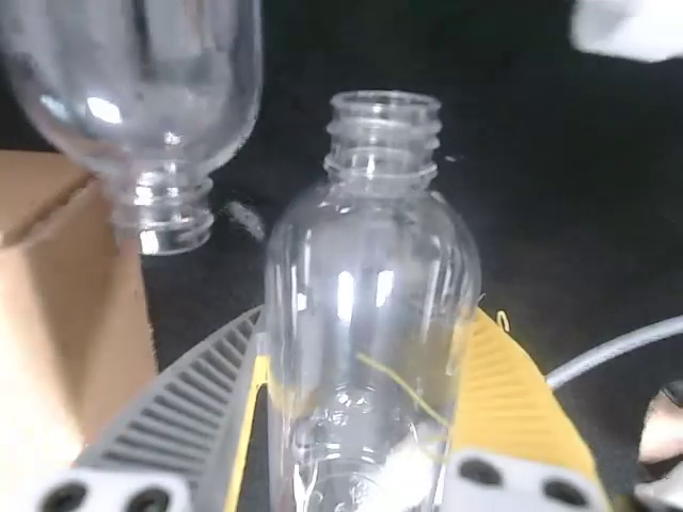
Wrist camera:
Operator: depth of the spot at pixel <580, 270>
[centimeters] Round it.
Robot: 15 cm
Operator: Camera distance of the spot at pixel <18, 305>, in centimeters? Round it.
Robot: 9 cm
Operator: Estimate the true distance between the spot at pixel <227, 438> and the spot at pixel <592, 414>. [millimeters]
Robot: 140 mm
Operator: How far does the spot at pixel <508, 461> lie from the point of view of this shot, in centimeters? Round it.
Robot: 8 cm
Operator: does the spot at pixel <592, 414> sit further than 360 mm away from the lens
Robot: no
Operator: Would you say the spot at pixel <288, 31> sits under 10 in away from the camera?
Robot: yes
